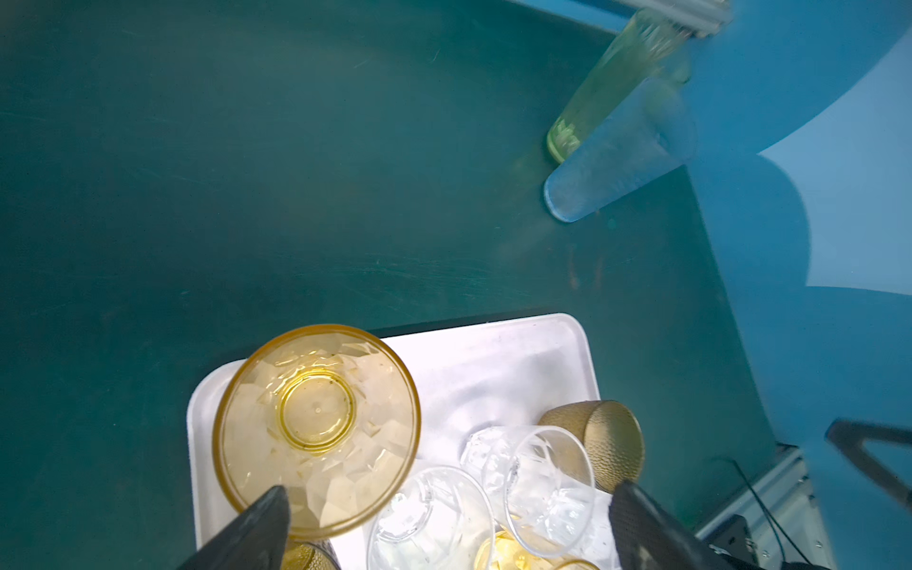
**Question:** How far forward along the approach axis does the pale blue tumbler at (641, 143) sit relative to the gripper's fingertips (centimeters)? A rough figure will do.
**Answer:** 27 centimeters

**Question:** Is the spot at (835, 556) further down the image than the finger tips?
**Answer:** yes

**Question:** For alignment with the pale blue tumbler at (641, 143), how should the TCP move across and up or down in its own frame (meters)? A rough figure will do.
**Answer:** 0.18 meters right; 0.09 meters up

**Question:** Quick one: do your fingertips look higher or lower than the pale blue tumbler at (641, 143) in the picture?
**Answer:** lower

